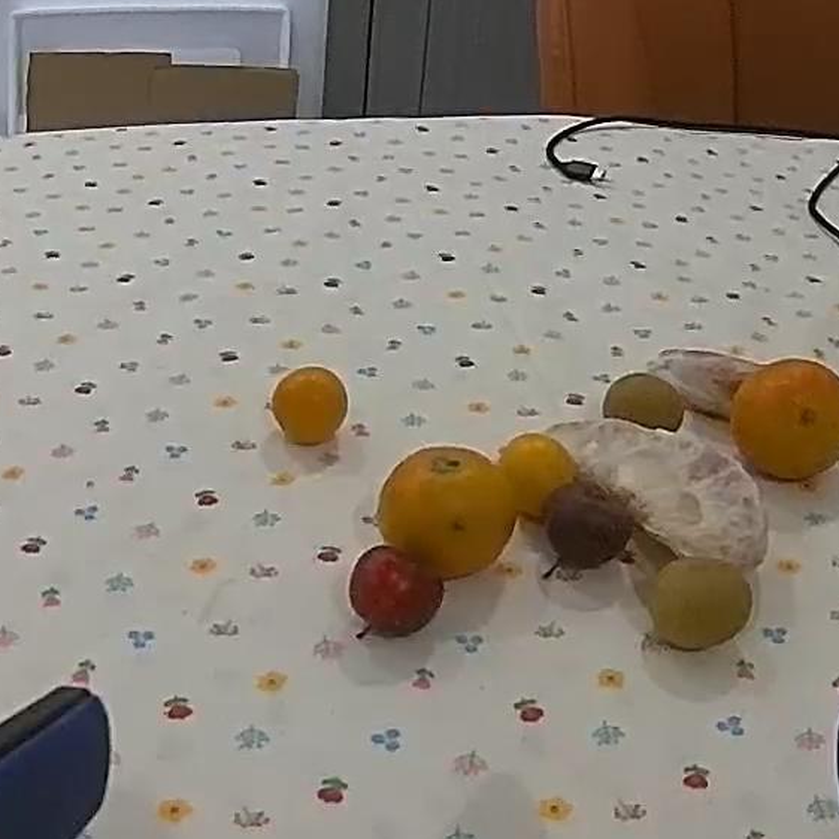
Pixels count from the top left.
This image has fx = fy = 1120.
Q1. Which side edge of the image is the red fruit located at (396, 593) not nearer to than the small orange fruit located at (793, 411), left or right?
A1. right

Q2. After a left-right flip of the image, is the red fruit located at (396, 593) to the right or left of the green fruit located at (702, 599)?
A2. right

